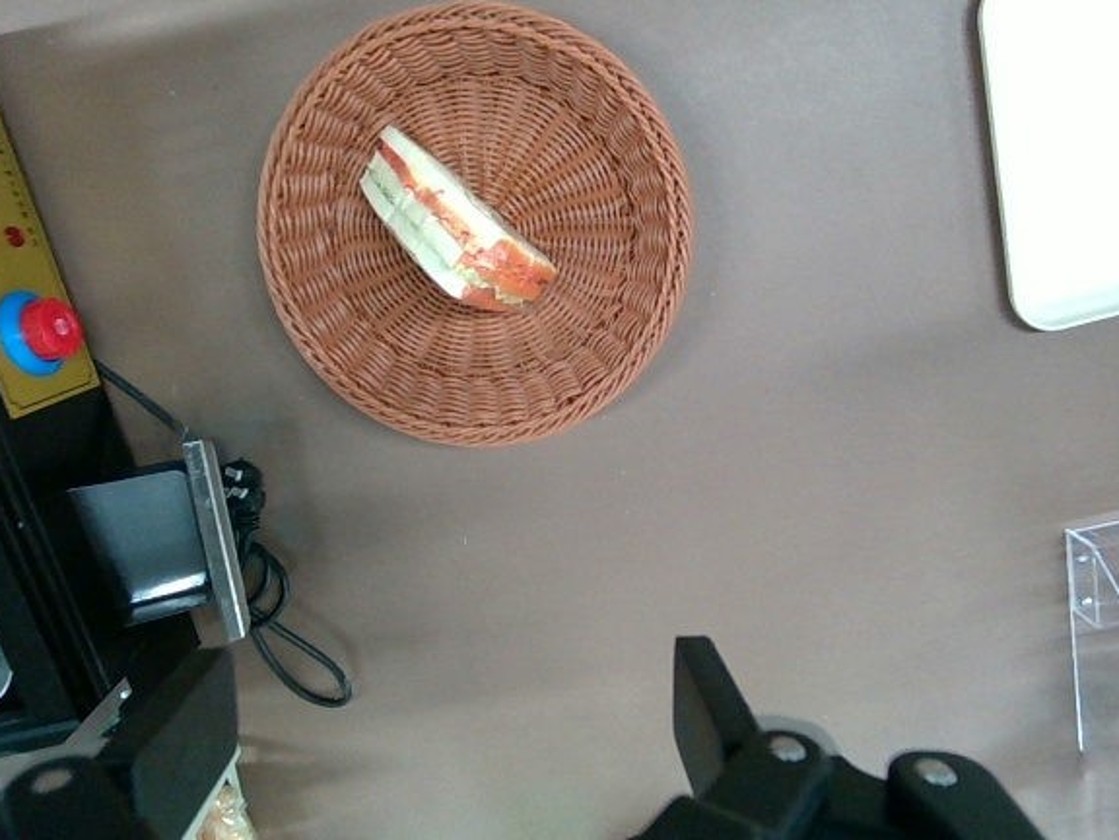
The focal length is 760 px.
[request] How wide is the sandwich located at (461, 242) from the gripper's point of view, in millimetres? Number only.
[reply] 55
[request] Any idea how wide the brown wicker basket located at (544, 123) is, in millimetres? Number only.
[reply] 290
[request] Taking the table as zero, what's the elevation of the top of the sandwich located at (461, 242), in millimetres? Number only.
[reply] 129
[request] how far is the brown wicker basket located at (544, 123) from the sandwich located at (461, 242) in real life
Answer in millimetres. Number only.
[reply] 140
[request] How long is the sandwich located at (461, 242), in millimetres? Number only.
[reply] 145
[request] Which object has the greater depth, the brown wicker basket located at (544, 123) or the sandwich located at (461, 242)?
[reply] brown wicker basket
